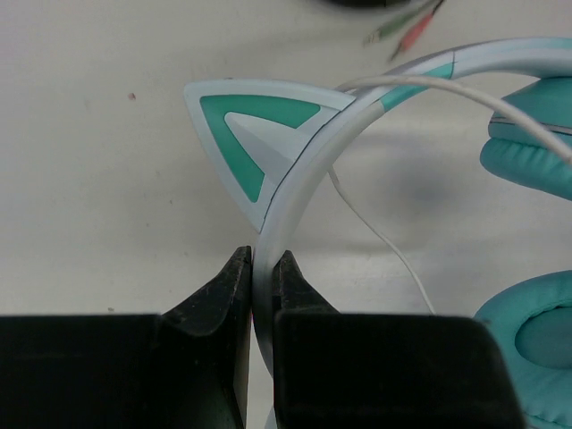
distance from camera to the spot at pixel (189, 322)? 7.2 centimeters.
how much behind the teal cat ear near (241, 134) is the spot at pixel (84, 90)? 20.3 centimeters.
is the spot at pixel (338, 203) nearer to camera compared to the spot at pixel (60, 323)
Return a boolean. False
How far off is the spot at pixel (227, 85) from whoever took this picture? 11.3 centimeters.
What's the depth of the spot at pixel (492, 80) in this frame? 26.4 centimeters.
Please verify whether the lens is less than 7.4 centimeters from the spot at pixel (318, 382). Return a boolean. True
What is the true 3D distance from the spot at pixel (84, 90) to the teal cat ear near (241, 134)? 27.7 centimeters.
